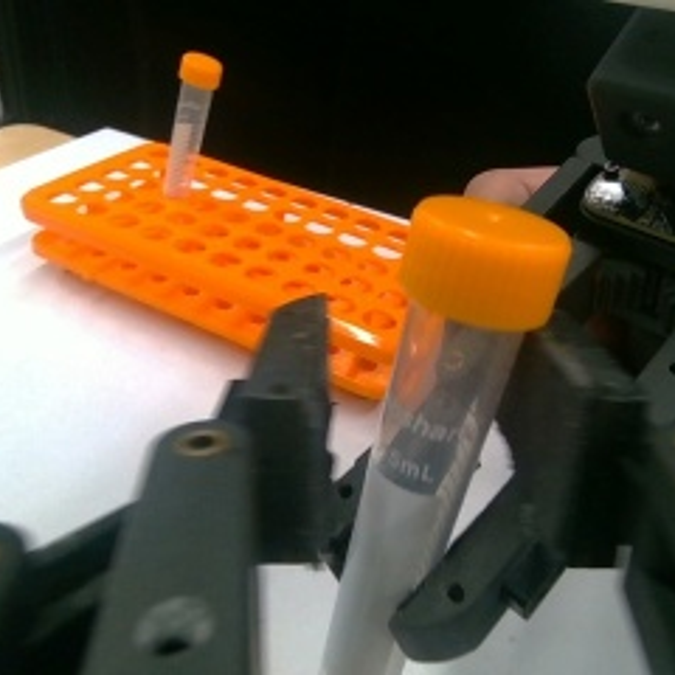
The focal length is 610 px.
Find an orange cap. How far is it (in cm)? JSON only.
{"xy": [485, 260], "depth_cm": 7.5}
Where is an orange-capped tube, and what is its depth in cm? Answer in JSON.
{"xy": [201, 71], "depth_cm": 32.0}
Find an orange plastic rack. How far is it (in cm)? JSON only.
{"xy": [217, 254], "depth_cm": 32.6}
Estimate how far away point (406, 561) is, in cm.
9.6
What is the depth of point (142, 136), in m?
1.335
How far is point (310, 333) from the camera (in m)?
0.096
